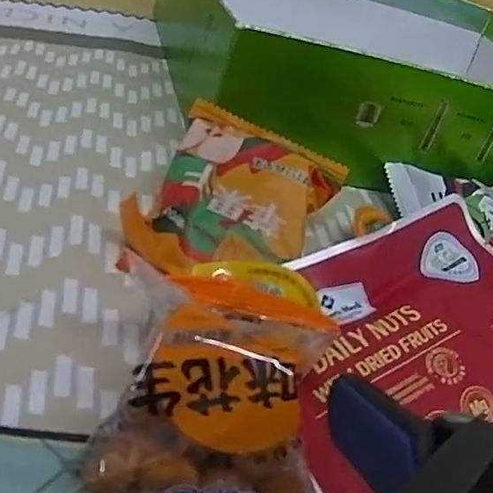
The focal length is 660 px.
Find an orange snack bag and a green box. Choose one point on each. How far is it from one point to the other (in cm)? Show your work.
Orange snack bag: at (237, 195), depth: about 25.2 cm
Green box: at (369, 68), depth: about 27.5 cm
Offset in the image plane: about 8.5 cm
Depth offset = 27.5 - 25.2 = 2.3 cm
Distance = sqrt(offset in the image plane^2 + depth offset^2) = sqrt(8.5^2 + 2.3^2) = 8.8 cm
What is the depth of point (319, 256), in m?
0.233
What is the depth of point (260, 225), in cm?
24.3
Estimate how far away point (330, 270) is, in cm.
23.2
